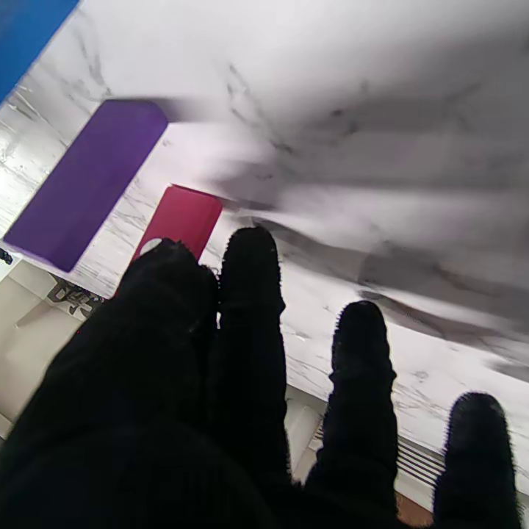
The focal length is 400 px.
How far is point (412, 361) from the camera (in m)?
0.182
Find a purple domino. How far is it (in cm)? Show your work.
Position in the image: (52, 232)
Edges: (35, 256), (140, 101)
Apparent size = sqrt((140 - 35)^2 + (256 - 101)^2) = 187 px
Actual size ≈ 4.3 cm
Depth = focal length * actual size / apparent size = 400 * 4.3 / 187 = 9.2 cm
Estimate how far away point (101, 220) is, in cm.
8.9
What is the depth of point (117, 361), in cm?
6.5
